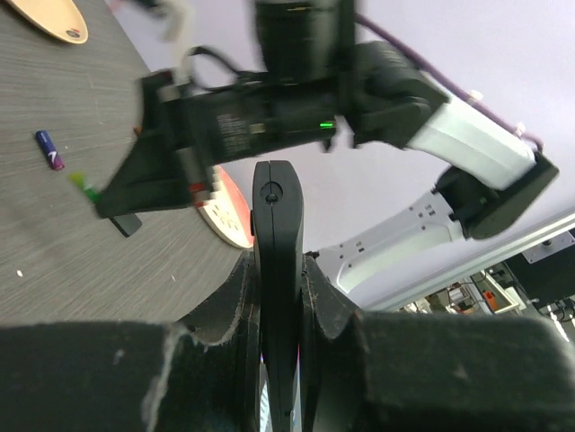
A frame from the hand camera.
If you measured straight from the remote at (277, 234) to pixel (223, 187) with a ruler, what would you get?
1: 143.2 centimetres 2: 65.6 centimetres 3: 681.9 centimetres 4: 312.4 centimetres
2
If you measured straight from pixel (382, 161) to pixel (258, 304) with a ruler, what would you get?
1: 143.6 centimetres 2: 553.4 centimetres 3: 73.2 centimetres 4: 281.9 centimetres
3
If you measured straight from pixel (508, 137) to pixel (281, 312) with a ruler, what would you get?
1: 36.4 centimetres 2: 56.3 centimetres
1
